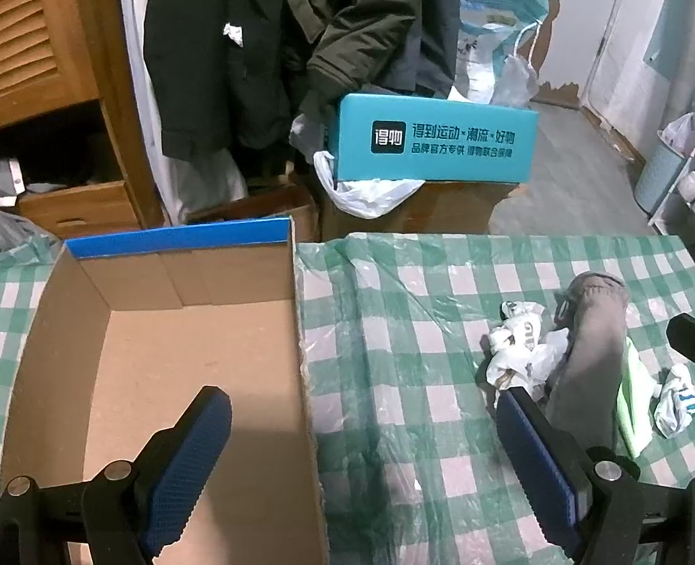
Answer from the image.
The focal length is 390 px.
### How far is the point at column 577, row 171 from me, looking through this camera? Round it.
In this image, the depth of the point at column 577, row 171 is roughly 125cm.

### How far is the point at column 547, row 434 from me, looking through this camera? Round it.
In this image, the depth of the point at column 547, row 434 is roughly 8cm.

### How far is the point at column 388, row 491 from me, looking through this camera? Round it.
In this image, the depth of the point at column 388, row 491 is roughly 27cm.

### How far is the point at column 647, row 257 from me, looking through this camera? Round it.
In this image, the depth of the point at column 647, row 257 is roughly 46cm.

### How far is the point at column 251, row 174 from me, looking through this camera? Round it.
In this image, the depth of the point at column 251, row 174 is roughly 90cm.

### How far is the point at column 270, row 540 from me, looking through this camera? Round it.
In this image, the depth of the point at column 270, row 540 is roughly 25cm.

